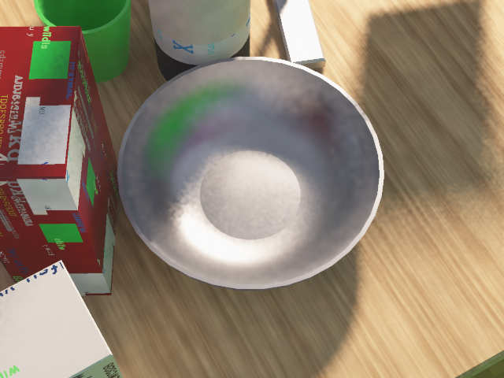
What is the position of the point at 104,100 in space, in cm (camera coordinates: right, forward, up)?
(-11.7, 66.4, 7.0)

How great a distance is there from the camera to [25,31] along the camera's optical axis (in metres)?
0.478

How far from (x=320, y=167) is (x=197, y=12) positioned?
14.8 centimetres

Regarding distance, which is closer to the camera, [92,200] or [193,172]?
[92,200]

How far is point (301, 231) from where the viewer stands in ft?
1.991

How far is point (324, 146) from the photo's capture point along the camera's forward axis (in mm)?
630

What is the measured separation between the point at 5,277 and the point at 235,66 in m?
0.227

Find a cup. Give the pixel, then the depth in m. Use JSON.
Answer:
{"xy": [100, 40], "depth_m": 0.615}

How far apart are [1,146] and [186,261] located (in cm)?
17.5

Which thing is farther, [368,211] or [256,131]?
[256,131]

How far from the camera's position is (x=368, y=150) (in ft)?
1.972

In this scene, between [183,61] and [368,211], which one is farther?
[183,61]

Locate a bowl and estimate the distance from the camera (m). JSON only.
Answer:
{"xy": [250, 173], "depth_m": 0.630}

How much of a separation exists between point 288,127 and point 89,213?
0.196 m

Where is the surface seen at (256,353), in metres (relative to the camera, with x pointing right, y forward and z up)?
(0.003, 0.569, -0.112)

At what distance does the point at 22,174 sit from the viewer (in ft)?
1.426

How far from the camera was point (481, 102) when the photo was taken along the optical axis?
26.25 inches

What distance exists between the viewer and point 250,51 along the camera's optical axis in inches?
27.09

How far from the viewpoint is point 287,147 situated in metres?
0.640
